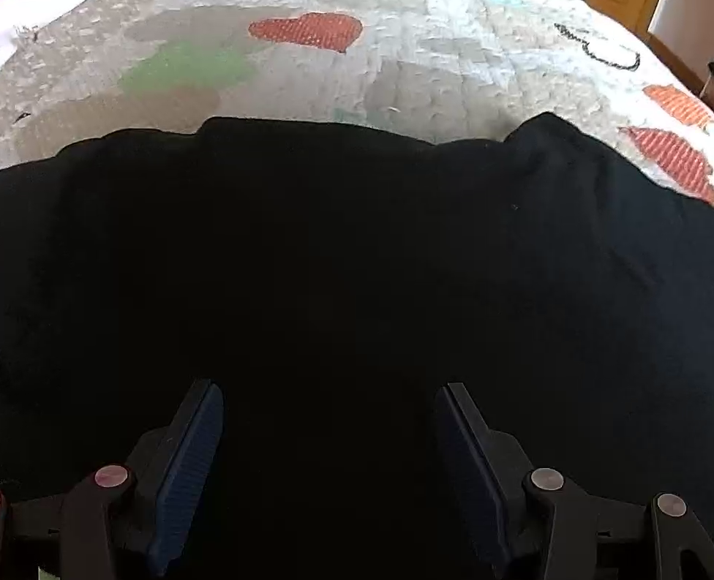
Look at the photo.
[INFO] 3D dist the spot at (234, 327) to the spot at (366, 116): 6.4 inches.
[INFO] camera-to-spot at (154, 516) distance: 2.5 inches.
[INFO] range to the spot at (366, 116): 9.4 inches.
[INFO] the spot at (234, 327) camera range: 4.9 inches.
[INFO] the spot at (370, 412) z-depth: 4.8 inches.
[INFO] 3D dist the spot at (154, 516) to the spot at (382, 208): 4.8 inches.
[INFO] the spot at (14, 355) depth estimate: 4.0 inches.
